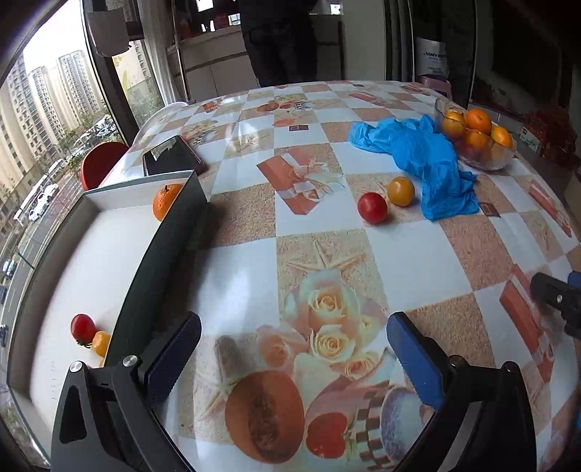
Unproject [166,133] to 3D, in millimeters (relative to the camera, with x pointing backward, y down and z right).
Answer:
(-371, -212, -251)

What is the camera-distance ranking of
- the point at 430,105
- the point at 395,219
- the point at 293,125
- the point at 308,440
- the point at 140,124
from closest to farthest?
the point at 308,440 < the point at 395,219 < the point at 293,125 < the point at 430,105 < the point at 140,124

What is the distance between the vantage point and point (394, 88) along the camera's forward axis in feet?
1.36

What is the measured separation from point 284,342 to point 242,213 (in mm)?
108

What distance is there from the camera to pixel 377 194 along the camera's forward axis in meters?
0.15

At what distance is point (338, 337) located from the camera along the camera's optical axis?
109 millimetres

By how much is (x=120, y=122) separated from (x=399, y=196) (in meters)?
1.40

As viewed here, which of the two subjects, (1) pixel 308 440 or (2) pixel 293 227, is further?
(2) pixel 293 227

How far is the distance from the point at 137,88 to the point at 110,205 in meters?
1.56

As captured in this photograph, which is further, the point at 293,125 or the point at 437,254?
the point at 293,125

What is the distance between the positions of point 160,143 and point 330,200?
1.138 feet

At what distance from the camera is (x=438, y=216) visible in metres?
0.15

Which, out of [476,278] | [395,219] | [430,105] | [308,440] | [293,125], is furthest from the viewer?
[430,105]

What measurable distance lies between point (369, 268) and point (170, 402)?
14.7 cm

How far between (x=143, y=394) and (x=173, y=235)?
0.381ft

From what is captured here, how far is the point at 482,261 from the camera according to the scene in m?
0.12

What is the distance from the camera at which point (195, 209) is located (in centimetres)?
17.4

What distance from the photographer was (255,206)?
182mm

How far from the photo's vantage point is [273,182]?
0.655ft

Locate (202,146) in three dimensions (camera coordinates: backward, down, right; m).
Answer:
(-0.286, -0.130, -0.126)

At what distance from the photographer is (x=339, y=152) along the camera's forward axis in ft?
0.73

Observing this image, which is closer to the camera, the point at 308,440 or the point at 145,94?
the point at 308,440

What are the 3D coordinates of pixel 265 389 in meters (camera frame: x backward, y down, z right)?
(-0.094, 0.078, -0.013)
